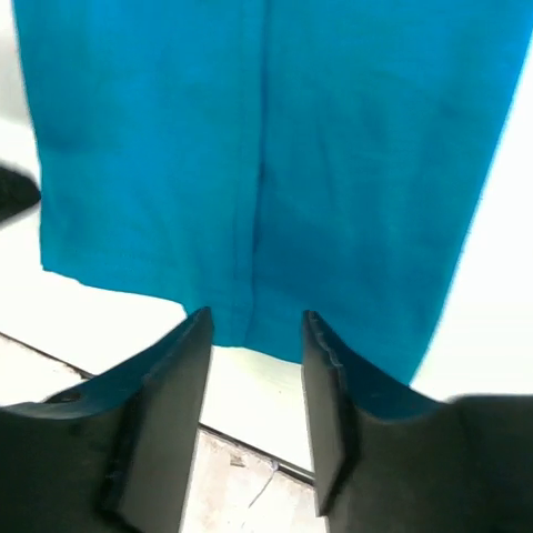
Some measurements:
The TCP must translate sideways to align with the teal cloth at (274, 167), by 0.6 cm to the right.
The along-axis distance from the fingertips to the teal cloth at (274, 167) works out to 6.5 cm.
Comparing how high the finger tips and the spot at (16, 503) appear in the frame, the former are higher.
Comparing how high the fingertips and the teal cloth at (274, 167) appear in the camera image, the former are lower.
